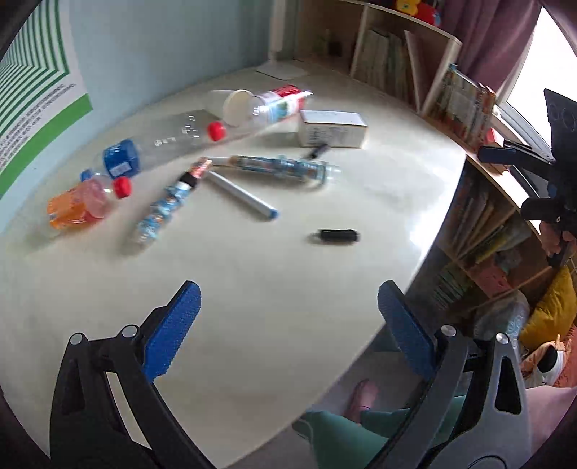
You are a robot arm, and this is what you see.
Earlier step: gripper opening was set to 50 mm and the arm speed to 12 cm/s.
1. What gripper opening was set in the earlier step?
50 mm
2. Estimate the distance from the camera to the spot at pixel (x=458, y=290). Round it.
~77 centimetres
3. I'm trying to figure out if the white cup at (x=234, y=106) or the spot at pixel (x=450, y=290) is closer to the camera. Which?
the white cup at (x=234, y=106)
4. Which lies at the greater depth: the white marker at (x=242, y=195) or the white box at (x=332, y=128)?
the white box
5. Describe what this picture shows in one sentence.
A wide-angle view from above a white table with bottles, a cup, a small box, pens and other small items on it, with black gripper fingers in the foreground and shelves of books to the right.
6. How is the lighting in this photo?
Bright, with daylight from a window
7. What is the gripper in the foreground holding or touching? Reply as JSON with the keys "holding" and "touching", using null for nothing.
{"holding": null, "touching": null}
